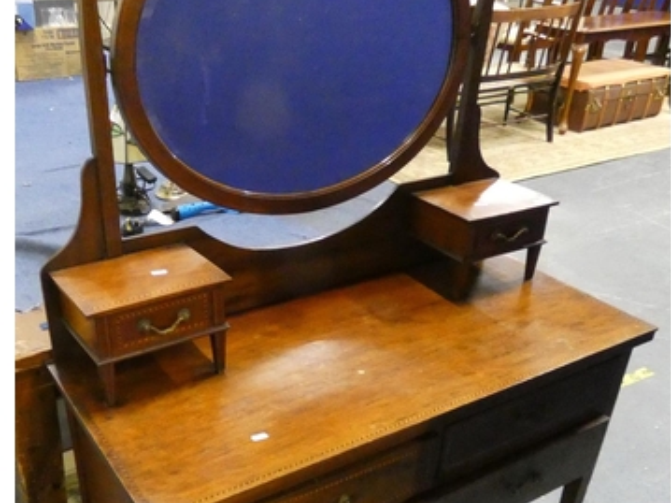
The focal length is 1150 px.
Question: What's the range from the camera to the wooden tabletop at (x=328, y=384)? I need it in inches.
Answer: 82.5 in

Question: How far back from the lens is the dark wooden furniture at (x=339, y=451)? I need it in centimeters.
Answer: 193.4 cm

